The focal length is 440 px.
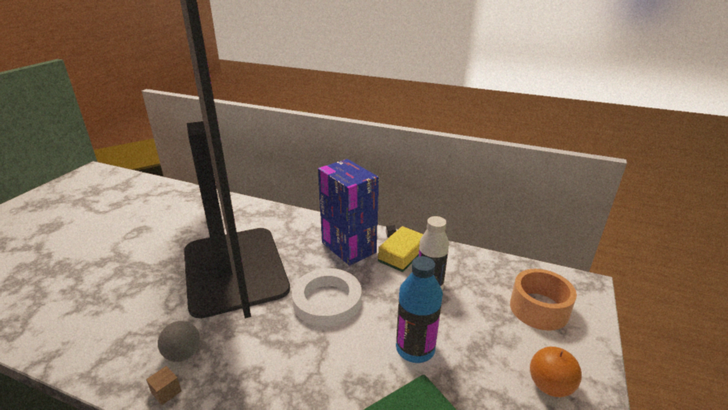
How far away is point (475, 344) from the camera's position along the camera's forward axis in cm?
67.1

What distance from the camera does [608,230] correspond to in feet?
8.184

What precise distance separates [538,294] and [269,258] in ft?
1.608

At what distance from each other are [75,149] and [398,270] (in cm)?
92.7

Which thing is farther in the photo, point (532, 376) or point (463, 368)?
point (463, 368)

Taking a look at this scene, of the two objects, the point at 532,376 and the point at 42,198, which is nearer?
the point at 532,376

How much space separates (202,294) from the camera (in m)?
0.745

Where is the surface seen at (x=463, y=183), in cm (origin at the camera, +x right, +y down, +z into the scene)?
(24.6, -5.3, 108.7)

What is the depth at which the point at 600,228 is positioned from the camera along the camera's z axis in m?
1.014

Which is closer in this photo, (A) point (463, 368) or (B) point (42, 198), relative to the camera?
(A) point (463, 368)

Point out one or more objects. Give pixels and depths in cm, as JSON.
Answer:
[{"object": "sponge", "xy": [400, 249], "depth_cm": 81.7}, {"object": "bottle", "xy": [435, 246], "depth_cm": 71.4}, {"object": "monitor", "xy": [254, 243], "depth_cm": 87.1}]

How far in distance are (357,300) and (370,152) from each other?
51.7cm

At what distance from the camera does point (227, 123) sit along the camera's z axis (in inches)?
50.12

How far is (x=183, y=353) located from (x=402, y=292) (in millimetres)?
318

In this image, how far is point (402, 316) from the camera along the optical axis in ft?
2.001

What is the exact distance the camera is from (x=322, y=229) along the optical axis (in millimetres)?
871

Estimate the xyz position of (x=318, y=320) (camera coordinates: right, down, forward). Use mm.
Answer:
(-71, 183, 693)

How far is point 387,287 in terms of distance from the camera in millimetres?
779
